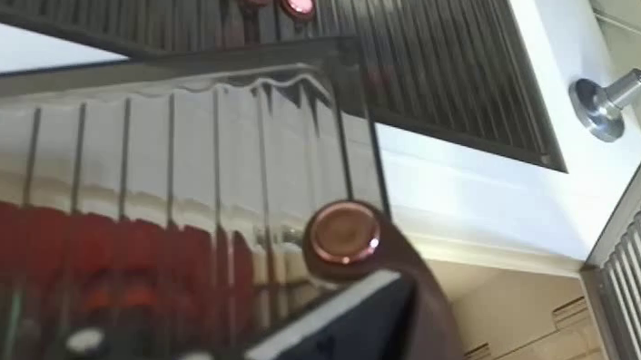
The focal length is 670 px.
Tell which is farther away: pixel (252, 130) or pixel (614, 283). pixel (614, 283)
How far does pixel (440, 211) lie from the point of view of this shot? Use centimetres. A rough figure will do. Just the number. 32
I need to know which of pixel (169, 115) and pixel (560, 323) is farther from the camera. pixel (560, 323)
Give the 3D distance separating pixel (252, 130) and pixel (129, 121). Use centimetres. A rough figure will do. Just the number. 5
Pixel (169, 115) is how far from pixel (614, 283)? Use centimetres. A rough figure will do. Just the number. 25
